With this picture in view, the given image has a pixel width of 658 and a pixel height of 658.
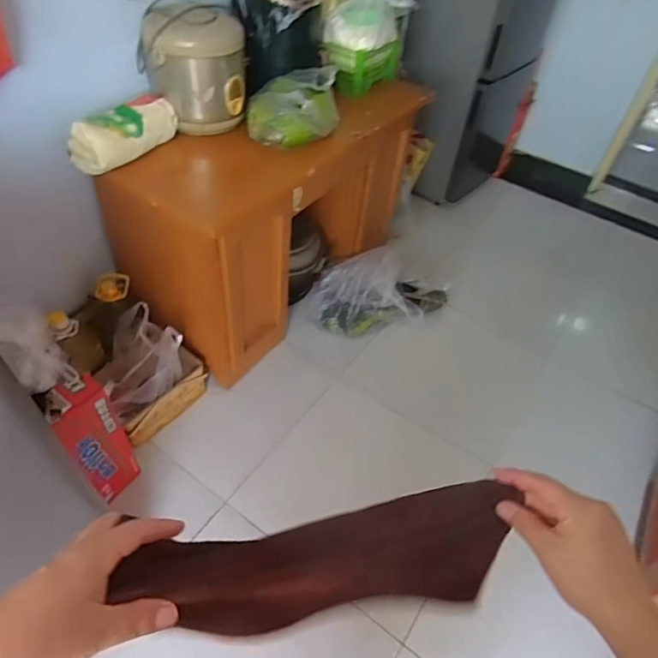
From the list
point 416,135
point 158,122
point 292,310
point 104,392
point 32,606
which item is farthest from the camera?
point 416,135

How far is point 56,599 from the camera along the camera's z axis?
0.274 meters

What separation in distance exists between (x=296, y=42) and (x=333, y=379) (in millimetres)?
1155

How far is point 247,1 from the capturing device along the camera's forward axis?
1.422 meters

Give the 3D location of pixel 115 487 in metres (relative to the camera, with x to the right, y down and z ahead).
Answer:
(-0.594, 0.440, 1.330)

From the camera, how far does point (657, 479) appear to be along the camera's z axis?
1578 mm

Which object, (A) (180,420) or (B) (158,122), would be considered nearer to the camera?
(B) (158,122)

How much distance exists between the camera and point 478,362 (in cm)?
206.7

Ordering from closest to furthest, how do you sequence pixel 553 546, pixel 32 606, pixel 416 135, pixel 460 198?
pixel 32 606, pixel 553 546, pixel 416 135, pixel 460 198

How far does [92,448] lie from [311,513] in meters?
0.635

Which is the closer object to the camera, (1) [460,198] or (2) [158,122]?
(2) [158,122]

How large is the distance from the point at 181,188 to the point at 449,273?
3.916 ft

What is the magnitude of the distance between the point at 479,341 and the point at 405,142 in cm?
89.6

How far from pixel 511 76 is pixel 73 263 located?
2.195 metres

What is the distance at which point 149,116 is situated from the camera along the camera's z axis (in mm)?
1262

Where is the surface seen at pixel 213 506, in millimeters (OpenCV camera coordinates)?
(-328, 505, 1360)

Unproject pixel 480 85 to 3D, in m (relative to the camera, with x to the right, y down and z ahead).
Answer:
(0.694, -1.119, 2.196)

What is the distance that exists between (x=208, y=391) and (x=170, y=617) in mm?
1368

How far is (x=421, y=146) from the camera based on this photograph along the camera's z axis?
8.097 ft

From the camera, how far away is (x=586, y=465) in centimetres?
181.0

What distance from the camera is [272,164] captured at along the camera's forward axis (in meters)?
1.342

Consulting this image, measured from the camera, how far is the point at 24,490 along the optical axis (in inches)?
45.38

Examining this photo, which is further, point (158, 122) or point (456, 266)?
point (456, 266)
